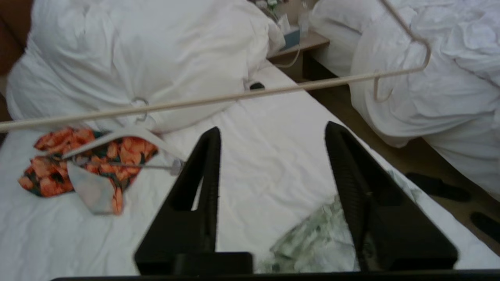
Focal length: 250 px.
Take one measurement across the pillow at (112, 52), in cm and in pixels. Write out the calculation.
True size ≈ 109.7 cm
Opposite edges: (19, 60), (283, 38)
Size in the image = √((283 - 19)² + (60 - 38)²) = 265 px
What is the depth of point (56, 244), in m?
0.621
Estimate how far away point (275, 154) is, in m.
0.768
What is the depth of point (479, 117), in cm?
84.4
